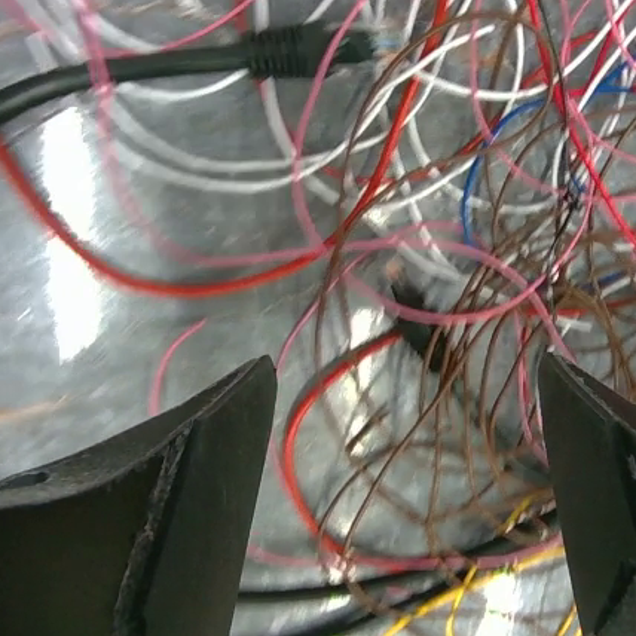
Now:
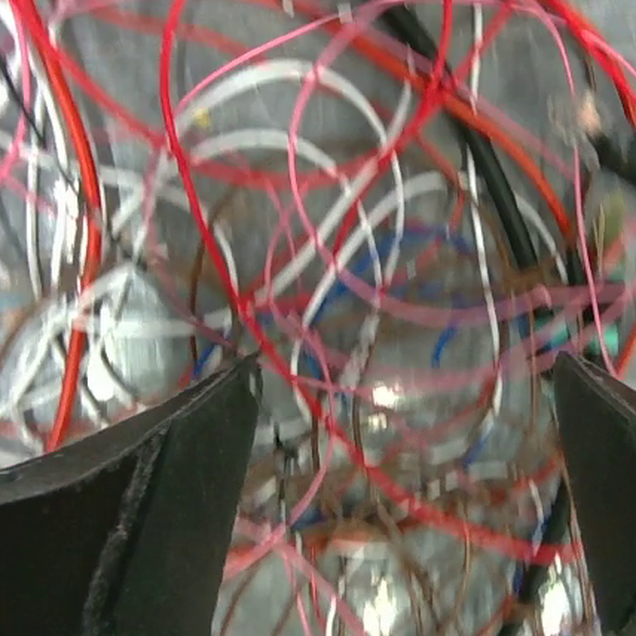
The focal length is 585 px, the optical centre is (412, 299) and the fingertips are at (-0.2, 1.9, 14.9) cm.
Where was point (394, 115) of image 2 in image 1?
out of view
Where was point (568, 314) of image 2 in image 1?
out of view
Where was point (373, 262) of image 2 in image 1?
[623, 69]
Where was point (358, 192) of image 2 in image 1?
[624, 9]
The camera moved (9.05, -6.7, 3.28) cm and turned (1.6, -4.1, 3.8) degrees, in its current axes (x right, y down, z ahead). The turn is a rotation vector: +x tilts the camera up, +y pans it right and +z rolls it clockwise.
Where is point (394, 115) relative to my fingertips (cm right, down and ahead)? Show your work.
In image 1: out of view, so can't triangulate
Estimated depth ≈ 15.0 cm
Right of the camera = (x - centre x) · depth / focal length = (394 - 412) · 15.0 / 585 = -0.5 cm
Down from the camera = (y - centre y) · depth / focal length = (115 - 299) · 15.0 / 585 = -4.7 cm
Offset = (right, down, depth) - fingertips = (-0.5, -4.7, 15.0) - (-0.2, 1.9, 14.9) = (-0.3, -6.6, 0.1) cm
Between the fingers? no
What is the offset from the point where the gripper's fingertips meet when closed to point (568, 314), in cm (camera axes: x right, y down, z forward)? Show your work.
In image 1: out of view, so can't triangulate
Estimated depth ≈ 17.0 cm
Right of the camera = (x - centre x) · depth / focal length = (568 - 412) · 17.0 / 585 = 4.5 cm
Down from the camera = (y - centre y) · depth / focal length = (314 - 299) · 17.0 / 585 = 0.4 cm
Offset = (right, down, depth) - fingertips = (4.5, 0.4, 17.0) - (-0.2, 1.9, 14.9) = (4.7, -1.5, 2.1) cm
Between the fingers? no
